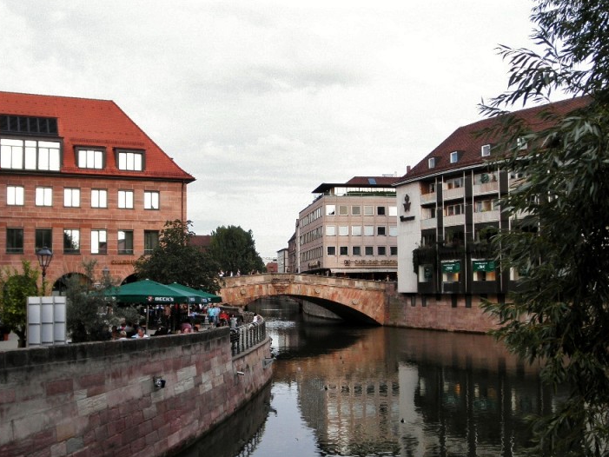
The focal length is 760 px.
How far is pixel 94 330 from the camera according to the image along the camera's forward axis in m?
18.9

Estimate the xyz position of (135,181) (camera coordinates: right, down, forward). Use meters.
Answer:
(-10.94, -3.04, 49.02)

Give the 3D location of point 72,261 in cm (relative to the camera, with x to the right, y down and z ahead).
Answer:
(-1453, 205, 4733)

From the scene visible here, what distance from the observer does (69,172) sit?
47569mm

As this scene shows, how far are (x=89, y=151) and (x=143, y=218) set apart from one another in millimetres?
5602

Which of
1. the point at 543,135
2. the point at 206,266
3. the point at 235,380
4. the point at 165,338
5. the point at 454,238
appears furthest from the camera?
the point at 454,238

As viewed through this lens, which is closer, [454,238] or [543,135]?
[543,135]

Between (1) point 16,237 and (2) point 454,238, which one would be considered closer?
(1) point 16,237

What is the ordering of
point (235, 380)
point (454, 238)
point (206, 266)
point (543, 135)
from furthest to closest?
point (454, 238) > point (206, 266) > point (235, 380) > point (543, 135)

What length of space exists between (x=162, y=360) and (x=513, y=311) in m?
10.4

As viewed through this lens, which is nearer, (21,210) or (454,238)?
(21,210)

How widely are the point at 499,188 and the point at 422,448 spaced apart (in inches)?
1539

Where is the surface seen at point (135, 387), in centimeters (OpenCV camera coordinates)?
(-377, 355, 1673)

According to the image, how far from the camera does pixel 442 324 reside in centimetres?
6411

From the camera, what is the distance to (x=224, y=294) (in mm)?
67785

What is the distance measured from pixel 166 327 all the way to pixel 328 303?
4724 cm

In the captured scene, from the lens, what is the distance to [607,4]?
418 inches

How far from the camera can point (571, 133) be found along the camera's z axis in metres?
8.90

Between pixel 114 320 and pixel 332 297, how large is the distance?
52.0 metres

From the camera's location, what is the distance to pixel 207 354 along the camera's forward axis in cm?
2246

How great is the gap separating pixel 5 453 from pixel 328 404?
18205 millimetres

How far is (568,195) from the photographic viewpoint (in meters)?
9.02

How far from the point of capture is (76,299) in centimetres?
1883
